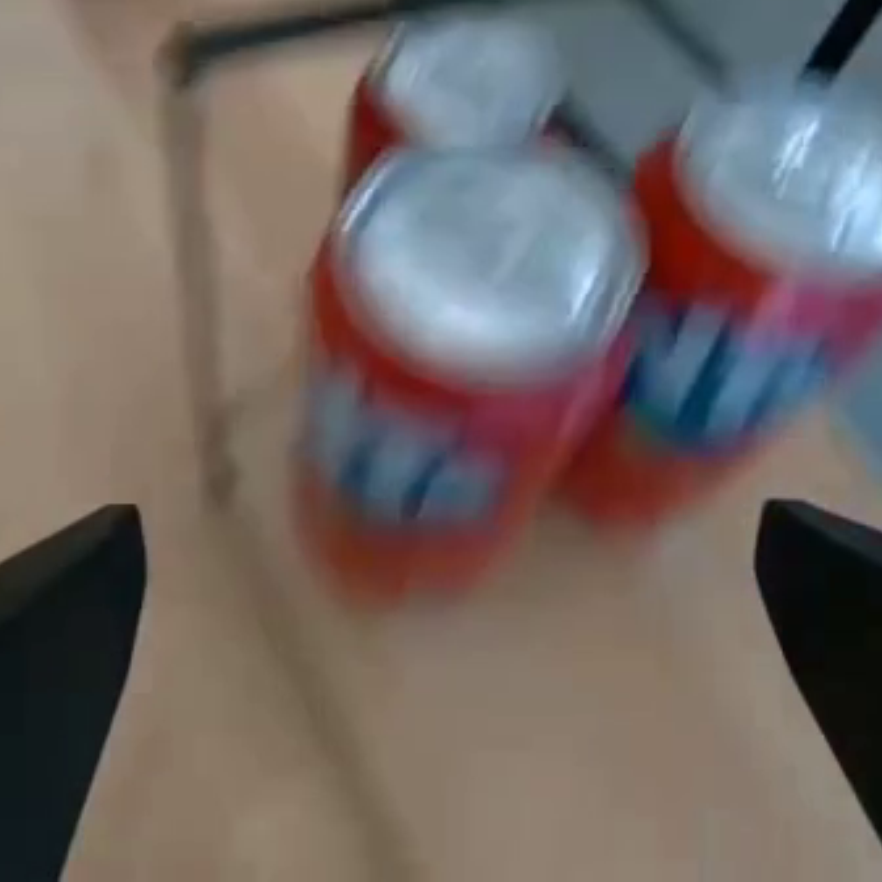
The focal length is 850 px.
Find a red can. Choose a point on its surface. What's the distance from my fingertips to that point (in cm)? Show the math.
Where the fingertips would meet: pixel (442, 552), depth ≈ 10.9 cm
Red can: pixel (463, 82), depth ≈ 23.7 cm
Ahead = object depth - fingertip depth = 23.7 - 10.9 = 12.8 cm
Right of the fingertips ≈ 1.8 cm
Down from the fingertips ≈ -11.0 cm
Straight-line distance = sqrt(ahead^2 + right^2 + down^2) = sqrt(12.8^2 + 1.8^2 + (-11.0)^2) = 17.0 cm
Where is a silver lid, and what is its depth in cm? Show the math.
Location: (494, 266)
Opposite edges: (339, 266), (644, 266)
Apparent size = 644 - 339 = 305 px
Physical size ≈ 5.6 cm
Depth = focal length * physical size / apparent size = 850 * 5.6 / 305 = 15.6 cm
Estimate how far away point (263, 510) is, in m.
0.294
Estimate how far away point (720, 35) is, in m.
1.804
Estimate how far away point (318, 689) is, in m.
0.266
